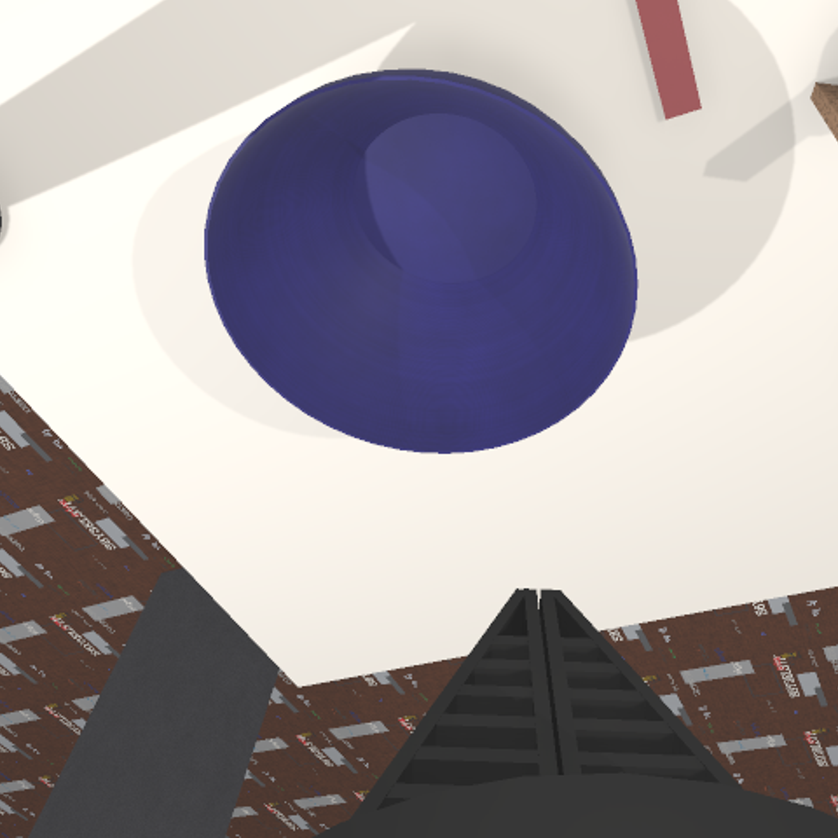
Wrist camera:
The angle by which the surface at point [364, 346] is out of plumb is 29°.
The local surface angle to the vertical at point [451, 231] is 90°.
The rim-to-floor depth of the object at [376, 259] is 100 millimeters.
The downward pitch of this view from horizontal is 48°.
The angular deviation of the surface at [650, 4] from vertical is 90°.
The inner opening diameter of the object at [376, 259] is 209 millimeters.
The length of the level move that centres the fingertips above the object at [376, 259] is 122 millimeters.
